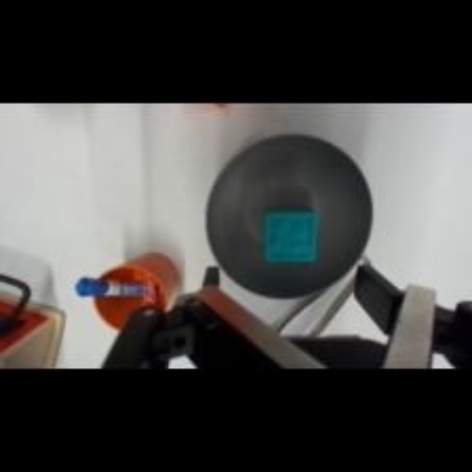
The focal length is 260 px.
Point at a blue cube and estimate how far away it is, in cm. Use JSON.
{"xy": [287, 237], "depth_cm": 27.9}
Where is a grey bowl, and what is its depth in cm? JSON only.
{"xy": [234, 190], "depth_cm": 30.1}
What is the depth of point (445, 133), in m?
0.300
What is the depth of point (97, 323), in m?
0.360
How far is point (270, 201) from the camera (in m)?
0.314
